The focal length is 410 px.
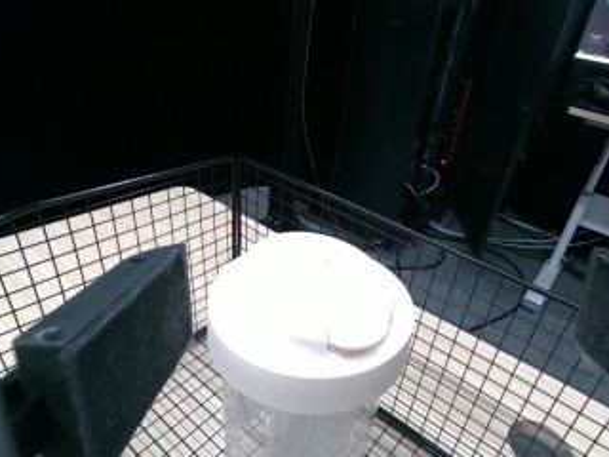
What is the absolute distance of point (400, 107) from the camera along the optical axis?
4.779 feet

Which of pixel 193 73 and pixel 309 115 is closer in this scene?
pixel 193 73

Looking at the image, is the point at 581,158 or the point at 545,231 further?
the point at 545,231

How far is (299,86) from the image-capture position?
4.855ft

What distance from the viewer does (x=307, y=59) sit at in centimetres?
146.4

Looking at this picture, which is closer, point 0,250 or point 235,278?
point 235,278

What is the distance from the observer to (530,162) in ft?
5.374

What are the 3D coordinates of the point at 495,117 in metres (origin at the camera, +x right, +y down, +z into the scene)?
(0.713, -0.415, 1.478)

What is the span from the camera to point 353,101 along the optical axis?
1547mm

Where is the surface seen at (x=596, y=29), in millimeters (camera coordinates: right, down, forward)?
(1013, -691, 1339)

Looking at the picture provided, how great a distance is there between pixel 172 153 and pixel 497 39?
1233 mm

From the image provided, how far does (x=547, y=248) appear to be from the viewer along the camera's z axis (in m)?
1.776

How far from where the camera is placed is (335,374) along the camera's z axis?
5.52 inches

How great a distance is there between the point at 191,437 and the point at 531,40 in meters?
1.469

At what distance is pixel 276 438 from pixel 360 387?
0.150 ft

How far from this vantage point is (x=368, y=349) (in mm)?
144

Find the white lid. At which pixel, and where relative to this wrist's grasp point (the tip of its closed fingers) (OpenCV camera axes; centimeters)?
(311, 318), offset (-1.6, 2.4, 3.7)

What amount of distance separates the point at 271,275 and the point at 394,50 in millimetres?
1413
